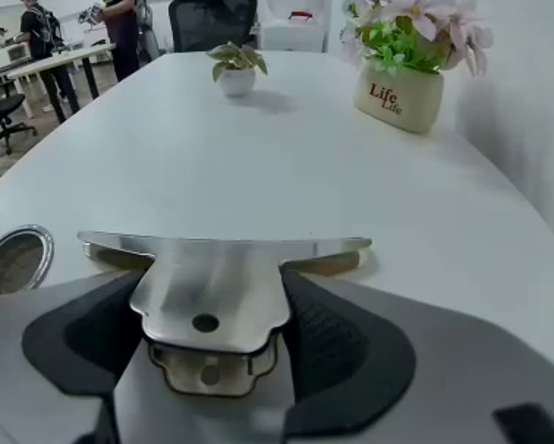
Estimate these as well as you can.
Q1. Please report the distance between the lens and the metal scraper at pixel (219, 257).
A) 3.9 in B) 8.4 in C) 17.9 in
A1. A

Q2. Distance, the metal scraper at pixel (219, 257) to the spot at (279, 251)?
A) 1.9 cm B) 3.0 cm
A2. B

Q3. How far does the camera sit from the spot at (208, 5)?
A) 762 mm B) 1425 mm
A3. A

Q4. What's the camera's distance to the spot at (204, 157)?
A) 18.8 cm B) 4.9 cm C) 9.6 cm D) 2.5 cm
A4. A

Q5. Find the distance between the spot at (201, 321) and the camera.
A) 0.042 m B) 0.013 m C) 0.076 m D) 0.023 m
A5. C

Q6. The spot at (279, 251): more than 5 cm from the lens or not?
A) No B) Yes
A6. B

